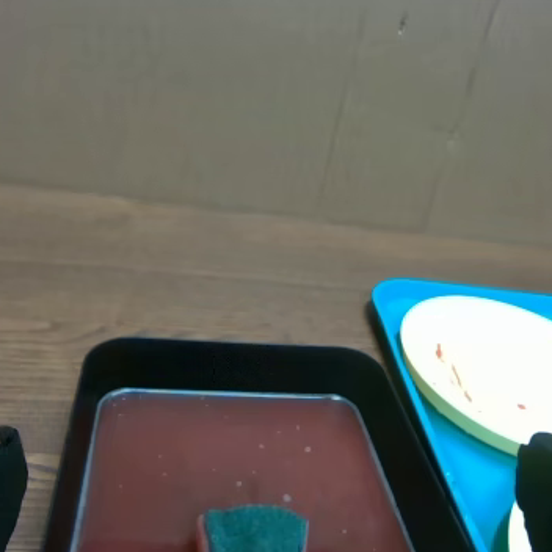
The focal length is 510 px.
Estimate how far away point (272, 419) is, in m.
0.33
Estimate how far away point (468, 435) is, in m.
0.35
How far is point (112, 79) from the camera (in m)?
0.53
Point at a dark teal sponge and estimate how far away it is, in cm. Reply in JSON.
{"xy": [248, 530], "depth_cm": 23.0}
